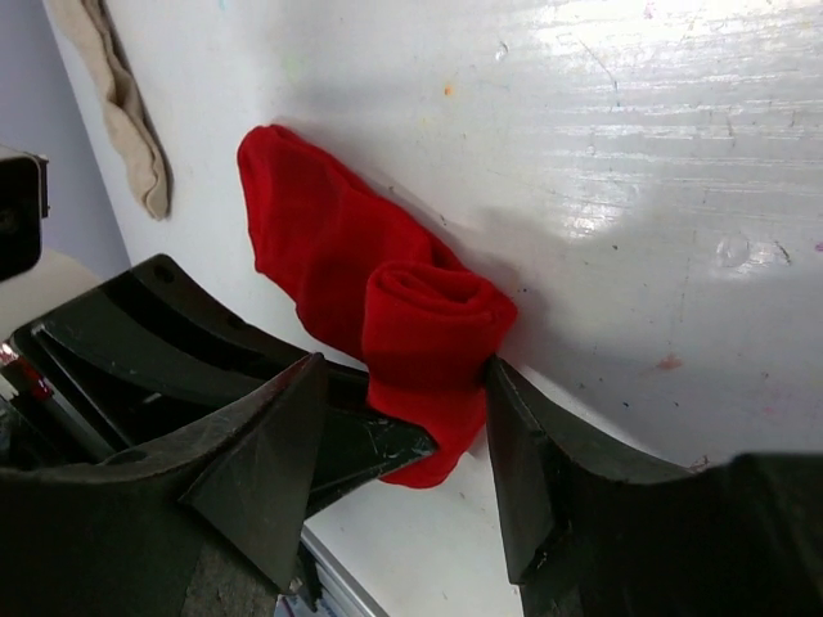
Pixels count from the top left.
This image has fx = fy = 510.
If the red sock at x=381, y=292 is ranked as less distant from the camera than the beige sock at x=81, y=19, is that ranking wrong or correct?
Correct
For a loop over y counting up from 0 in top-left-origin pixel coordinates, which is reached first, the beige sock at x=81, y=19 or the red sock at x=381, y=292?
The beige sock
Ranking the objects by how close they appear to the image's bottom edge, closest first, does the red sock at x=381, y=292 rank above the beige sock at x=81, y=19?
Yes
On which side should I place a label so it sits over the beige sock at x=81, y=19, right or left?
Left
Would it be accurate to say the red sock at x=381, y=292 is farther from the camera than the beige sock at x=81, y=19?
No
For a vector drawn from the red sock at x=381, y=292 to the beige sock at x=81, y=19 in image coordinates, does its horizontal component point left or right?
Left
